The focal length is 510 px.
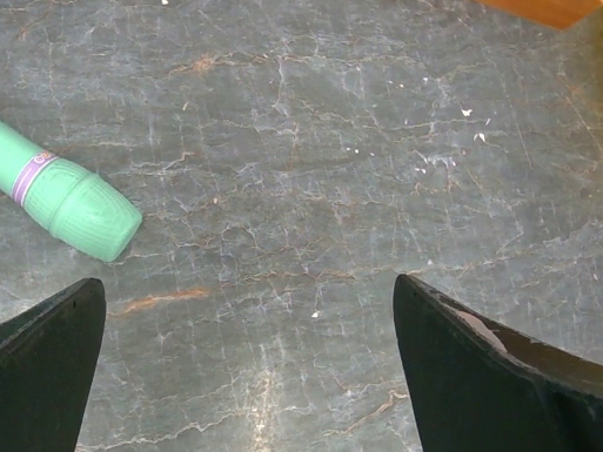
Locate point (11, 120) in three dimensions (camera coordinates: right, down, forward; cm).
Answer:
(-18.8, -6.9, 31.1)

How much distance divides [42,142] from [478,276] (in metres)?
0.34

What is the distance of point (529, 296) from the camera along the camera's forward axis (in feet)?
1.43

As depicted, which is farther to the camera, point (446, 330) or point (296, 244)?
point (296, 244)

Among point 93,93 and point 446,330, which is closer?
point 446,330

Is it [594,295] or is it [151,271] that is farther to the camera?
[594,295]

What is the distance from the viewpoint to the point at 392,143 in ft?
1.37

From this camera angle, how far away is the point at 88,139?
1.073ft

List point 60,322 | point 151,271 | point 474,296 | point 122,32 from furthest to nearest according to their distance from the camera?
point 474,296 > point 122,32 > point 151,271 > point 60,322

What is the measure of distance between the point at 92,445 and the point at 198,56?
0.894 ft

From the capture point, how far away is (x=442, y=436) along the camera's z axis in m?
0.11

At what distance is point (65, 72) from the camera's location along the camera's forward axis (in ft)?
1.08

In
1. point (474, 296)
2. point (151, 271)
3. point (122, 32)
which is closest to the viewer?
point (151, 271)

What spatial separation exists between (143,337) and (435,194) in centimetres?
25.3

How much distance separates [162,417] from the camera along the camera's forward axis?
31.0 cm

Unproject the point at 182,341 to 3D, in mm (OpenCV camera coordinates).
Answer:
(-77, 75, 324)

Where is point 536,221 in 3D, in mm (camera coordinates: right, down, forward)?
(200, -4, 456)

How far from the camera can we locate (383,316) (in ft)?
1.25

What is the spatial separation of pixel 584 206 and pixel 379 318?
0.24 m

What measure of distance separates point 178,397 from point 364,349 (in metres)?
0.14

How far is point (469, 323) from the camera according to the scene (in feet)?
0.35

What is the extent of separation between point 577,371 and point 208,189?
293 millimetres

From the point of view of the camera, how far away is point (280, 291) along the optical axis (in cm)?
35.6
